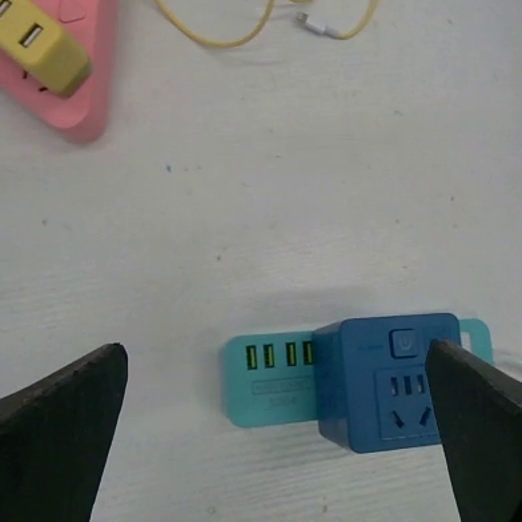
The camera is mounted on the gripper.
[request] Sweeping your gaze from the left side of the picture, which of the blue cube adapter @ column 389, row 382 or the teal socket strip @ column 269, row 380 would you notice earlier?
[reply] The teal socket strip
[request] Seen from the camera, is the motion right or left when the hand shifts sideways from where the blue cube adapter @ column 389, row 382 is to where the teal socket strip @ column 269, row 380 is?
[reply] Left
